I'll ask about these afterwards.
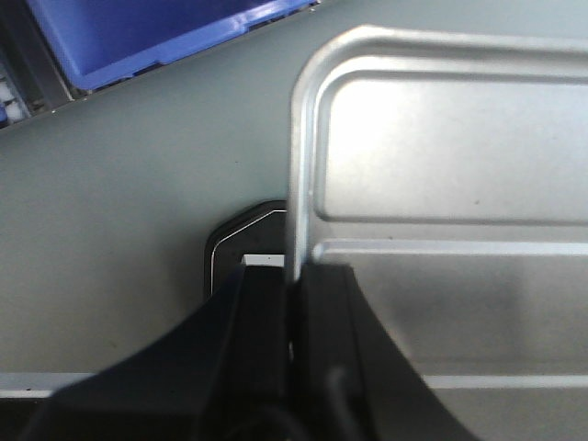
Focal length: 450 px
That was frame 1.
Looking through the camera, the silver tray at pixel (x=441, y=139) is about 13.6 cm away.
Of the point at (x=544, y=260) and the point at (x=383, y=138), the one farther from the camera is the point at (x=544, y=260).
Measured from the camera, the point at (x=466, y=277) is 15.3 cm away.
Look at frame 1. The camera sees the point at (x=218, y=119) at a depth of 92.1 cm.
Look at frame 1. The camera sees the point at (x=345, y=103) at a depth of 12.8 cm.
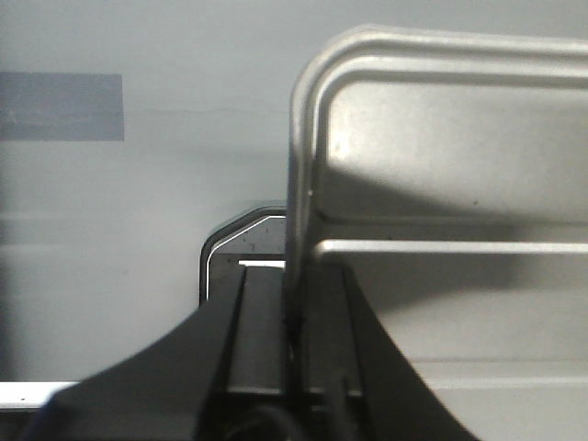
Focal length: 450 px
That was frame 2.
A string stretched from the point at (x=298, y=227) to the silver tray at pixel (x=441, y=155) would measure 5.1 cm.
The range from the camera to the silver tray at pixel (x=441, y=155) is 13.9 cm.
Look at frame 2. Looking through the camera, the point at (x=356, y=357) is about 8.3 cm away.
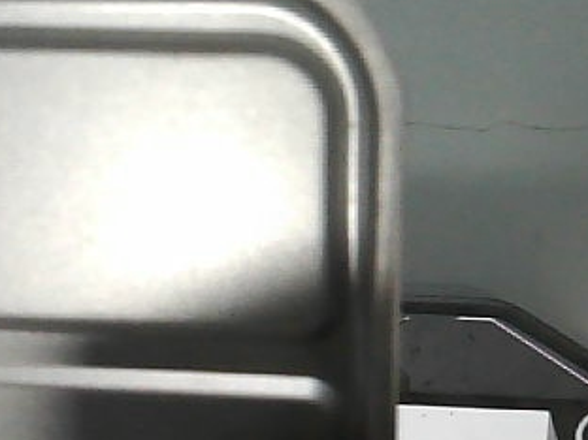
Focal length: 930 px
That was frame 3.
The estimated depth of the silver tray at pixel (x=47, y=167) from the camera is 13.7 cm.
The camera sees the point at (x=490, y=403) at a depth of 106.1 cm.
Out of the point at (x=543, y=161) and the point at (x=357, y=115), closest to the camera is the point at (x=357, y=115).
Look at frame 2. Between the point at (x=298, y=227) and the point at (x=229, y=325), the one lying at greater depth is the point at (x=298, y=227).
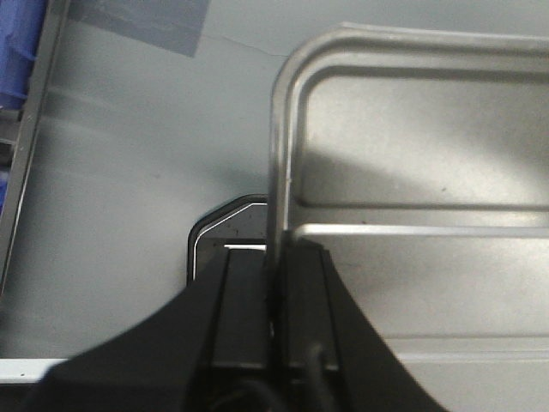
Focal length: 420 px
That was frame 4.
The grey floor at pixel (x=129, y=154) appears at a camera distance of 97.4 cm.
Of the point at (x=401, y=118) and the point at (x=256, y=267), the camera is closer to the point at (x=256, y=267).
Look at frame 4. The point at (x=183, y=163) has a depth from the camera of 95.4 cm.
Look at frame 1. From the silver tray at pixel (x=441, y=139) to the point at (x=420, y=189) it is 1.7 cm.
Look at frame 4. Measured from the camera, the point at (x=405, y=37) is 12.4 cm away.
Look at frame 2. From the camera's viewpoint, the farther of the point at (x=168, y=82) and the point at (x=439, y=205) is the point at (x=168, y=82).
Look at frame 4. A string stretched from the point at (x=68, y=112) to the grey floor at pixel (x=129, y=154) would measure 18.7 cm.
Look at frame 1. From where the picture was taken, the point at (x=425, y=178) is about 13.9 cm away.
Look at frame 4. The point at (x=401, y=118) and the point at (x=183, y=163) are 84.6 cm apart.
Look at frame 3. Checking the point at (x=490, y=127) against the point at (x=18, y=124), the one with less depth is the point at (x=18, y=124).
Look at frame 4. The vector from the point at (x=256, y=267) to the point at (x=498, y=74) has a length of 10.0 cm.
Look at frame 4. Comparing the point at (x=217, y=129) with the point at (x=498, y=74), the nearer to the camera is the point at (x=498, y=74).
